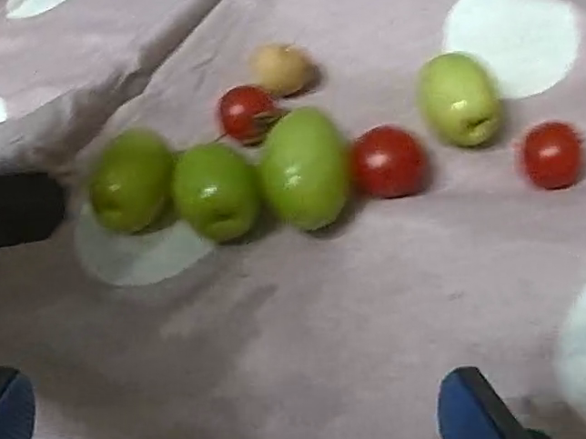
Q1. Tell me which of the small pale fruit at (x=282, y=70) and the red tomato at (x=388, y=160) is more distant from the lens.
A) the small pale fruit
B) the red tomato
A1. A) the small pale fruit

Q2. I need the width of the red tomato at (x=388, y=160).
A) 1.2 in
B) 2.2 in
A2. A) 1.2 in

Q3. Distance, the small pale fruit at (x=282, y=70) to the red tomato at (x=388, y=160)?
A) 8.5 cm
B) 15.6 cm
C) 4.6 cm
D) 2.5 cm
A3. A) 8.5 cm

